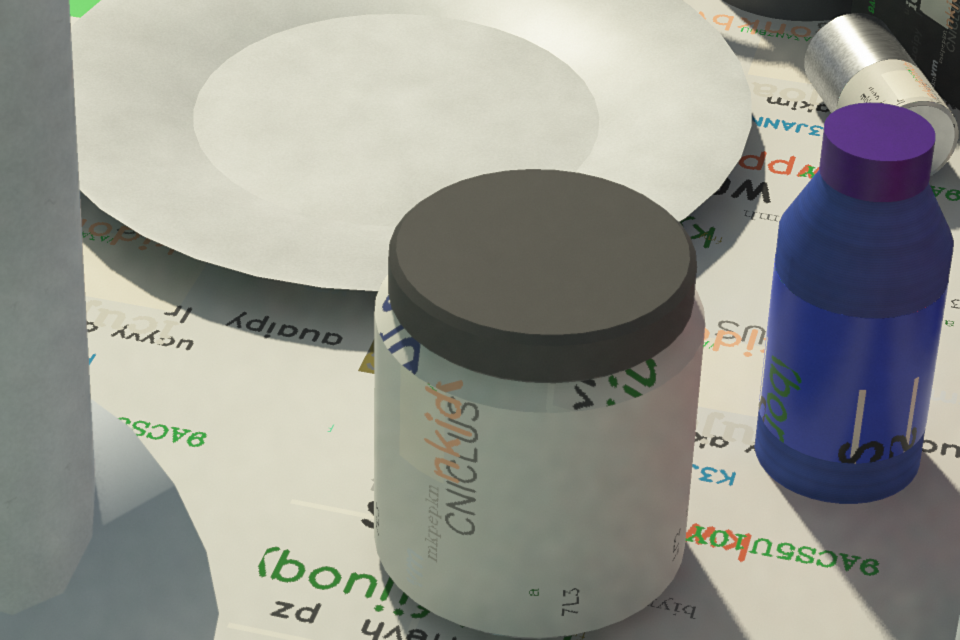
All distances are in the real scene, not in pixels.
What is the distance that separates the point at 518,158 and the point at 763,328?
0.117m

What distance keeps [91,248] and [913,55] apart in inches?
11.99

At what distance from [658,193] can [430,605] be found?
0.209 meters

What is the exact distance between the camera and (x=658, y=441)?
68.1 cm

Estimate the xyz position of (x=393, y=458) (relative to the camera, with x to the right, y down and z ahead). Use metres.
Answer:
(-0.023, 0.036, 0.696)

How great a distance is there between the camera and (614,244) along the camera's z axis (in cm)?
68.5

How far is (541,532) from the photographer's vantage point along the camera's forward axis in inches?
26.87

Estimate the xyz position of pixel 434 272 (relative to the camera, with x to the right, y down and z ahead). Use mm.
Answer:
(-12, -12, 673)

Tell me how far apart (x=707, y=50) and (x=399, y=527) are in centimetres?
29.8

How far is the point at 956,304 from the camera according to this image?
0.843 metres

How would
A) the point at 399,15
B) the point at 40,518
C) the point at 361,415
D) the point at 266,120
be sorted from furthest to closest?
1. the point at 399,15
2. the point at 266,120
3. the point at 361,415
4. the point at 40,518

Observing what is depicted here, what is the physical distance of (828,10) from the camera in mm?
988

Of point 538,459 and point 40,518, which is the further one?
point 538,459

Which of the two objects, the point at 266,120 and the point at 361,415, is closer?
the point at 361,415

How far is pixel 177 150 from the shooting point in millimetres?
892

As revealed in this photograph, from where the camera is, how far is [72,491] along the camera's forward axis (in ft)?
1.644

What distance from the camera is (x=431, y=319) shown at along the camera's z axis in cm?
66.2

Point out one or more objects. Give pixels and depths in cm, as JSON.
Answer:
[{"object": "bottle", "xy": [856, 312], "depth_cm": 72.2}]
